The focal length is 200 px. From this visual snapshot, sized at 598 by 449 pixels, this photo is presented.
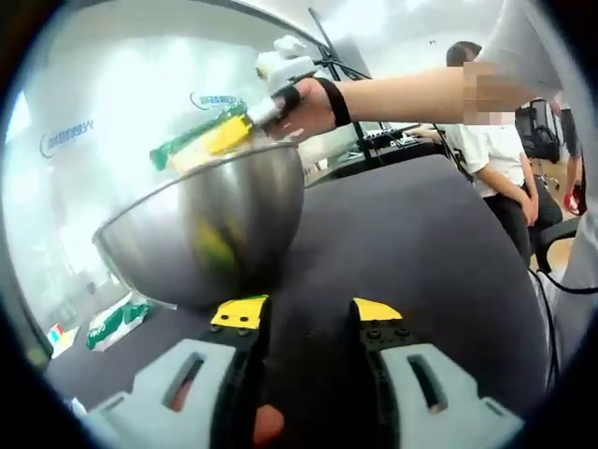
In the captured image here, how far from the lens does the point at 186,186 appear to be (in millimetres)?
99

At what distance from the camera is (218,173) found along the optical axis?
0.11m

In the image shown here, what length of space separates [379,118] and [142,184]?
2.107ft

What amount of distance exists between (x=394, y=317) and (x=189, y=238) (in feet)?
0.41

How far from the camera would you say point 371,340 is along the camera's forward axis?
7.0cm

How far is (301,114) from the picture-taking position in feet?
0.87

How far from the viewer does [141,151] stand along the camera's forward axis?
1.460 ft

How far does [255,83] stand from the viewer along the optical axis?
3.016ft

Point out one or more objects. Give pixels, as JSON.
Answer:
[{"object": "dark desk", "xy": [440, 243]}]

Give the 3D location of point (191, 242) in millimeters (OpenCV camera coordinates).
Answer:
(-70, 15, 107)

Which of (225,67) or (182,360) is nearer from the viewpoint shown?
(182,360)

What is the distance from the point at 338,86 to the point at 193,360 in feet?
1.06

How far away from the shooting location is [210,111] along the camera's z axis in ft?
2.23

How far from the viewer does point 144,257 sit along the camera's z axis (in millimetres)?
100

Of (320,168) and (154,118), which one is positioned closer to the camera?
(154,118)

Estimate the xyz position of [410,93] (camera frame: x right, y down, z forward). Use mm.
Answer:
(147, -175, 206)

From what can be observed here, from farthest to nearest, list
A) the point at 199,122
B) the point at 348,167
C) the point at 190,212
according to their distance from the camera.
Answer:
the point at 348,167 > the point at 199,122 > the point at 190,212

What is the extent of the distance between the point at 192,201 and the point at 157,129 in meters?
0.66
